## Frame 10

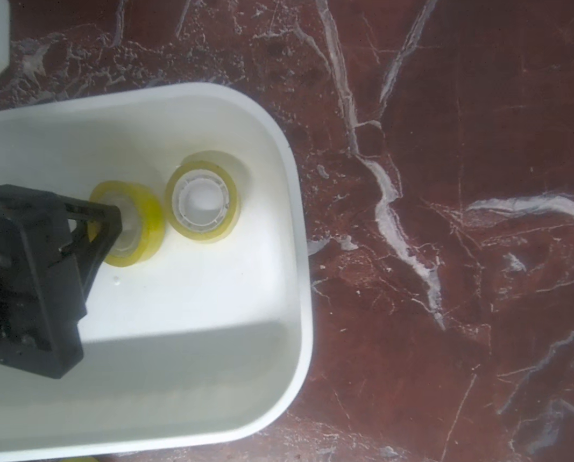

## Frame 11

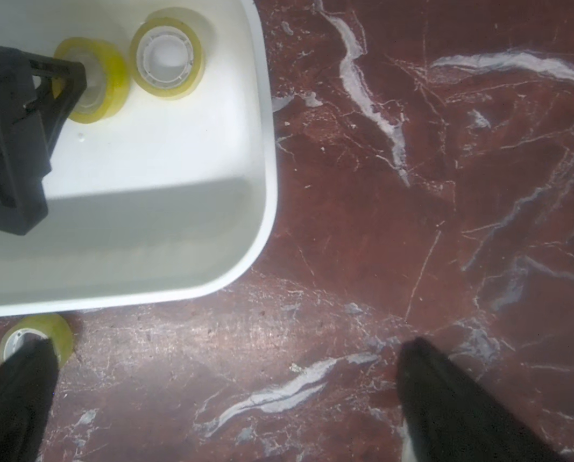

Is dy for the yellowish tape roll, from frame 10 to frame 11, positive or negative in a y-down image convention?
negative
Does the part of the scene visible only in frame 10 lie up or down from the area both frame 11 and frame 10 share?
up
